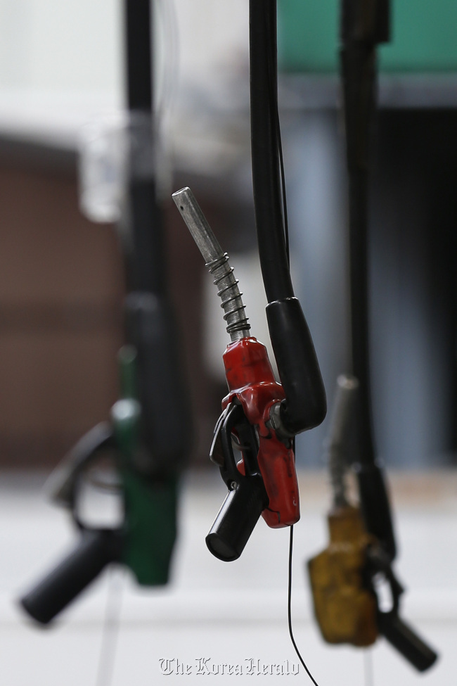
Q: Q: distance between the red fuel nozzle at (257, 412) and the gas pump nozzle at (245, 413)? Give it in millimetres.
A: Around 14mm.
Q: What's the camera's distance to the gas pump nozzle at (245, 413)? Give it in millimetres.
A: I'd estimate 1105mm.
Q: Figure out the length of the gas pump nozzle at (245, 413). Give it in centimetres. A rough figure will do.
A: Estimated 38cm.
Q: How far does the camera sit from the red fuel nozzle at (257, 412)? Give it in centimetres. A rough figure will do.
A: That's 110cm.
